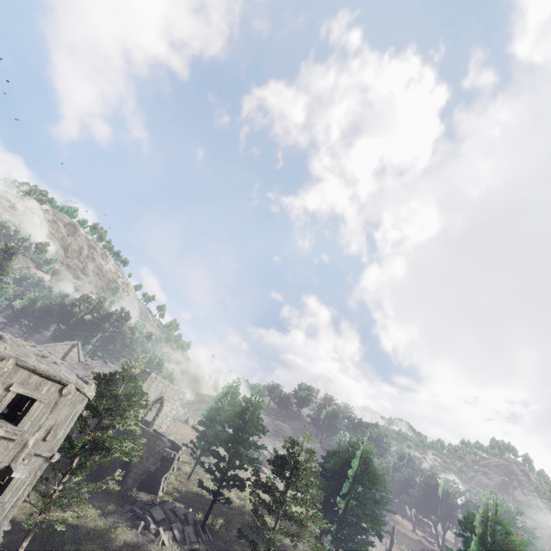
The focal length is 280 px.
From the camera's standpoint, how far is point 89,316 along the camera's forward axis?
57438mm

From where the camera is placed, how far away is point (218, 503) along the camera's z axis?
2903 centimetres

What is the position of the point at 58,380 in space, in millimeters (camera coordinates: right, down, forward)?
(-8123, 3957, 10336)

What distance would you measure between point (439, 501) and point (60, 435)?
70.5m

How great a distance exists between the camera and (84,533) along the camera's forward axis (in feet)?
56.4

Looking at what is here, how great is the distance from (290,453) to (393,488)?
71061 mm

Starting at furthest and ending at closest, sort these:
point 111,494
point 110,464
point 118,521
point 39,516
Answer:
point 110,464 → point 111,494 → point 118,521 → point 39,516

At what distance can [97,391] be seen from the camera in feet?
51.6

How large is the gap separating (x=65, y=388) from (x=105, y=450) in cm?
799

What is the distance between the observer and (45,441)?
1187 cm

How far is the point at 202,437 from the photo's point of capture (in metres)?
32.0

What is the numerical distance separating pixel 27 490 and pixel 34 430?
4.13 m

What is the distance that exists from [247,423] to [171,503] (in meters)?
8.42

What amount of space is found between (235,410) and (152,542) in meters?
10.1

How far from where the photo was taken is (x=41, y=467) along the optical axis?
38.6 ft

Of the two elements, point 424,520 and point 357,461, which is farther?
point 424,520

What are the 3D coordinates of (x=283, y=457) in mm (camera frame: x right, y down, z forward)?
(556, 12382, 18734)

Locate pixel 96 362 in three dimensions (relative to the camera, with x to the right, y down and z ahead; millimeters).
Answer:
(-24965, 12212, 38500)

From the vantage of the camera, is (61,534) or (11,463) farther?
(61,534)

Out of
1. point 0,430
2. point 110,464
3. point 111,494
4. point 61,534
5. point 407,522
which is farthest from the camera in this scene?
point 407,522

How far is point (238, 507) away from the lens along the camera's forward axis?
29.6 meters

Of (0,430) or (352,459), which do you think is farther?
(352,459)

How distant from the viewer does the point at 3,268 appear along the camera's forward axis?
129 feet
